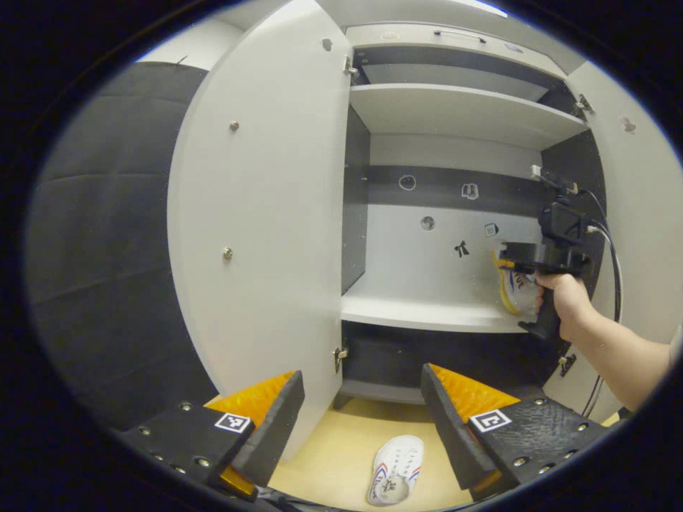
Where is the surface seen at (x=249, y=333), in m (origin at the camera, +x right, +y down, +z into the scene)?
(-0.076, 0.071, 0.165)

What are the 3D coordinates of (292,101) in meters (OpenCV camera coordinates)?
(-0.051, -0.169, 0.166)

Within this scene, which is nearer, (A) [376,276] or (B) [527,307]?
(B) [527,307]

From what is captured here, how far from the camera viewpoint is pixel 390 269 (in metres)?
0.552

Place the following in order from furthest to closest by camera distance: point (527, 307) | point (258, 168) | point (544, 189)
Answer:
point (544, 189) → point (527, 307) → point (258, 168)

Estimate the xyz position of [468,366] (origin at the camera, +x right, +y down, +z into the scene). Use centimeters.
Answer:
(29.3, 29.6, 41.1)

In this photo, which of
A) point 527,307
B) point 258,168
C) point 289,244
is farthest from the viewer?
point 527,307

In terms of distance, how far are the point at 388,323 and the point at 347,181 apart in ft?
0.945

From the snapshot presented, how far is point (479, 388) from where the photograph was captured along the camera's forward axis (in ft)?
0.284

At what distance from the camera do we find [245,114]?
0.124 meters

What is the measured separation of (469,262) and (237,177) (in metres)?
0.519

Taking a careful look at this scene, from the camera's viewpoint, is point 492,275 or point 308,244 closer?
point 308,244

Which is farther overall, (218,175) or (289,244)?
(289,244)

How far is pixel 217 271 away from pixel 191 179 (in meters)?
0.068

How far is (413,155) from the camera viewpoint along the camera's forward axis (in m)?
0.486

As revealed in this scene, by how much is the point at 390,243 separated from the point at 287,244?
375 millimetres

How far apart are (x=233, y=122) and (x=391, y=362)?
0.565m

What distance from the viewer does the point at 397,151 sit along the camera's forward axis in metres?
0.495

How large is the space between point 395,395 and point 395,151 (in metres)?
0.631

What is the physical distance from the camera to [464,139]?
0.433 meters

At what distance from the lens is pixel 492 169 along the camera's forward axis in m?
0.424

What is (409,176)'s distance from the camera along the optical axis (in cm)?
49.8

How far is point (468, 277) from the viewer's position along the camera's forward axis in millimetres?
488
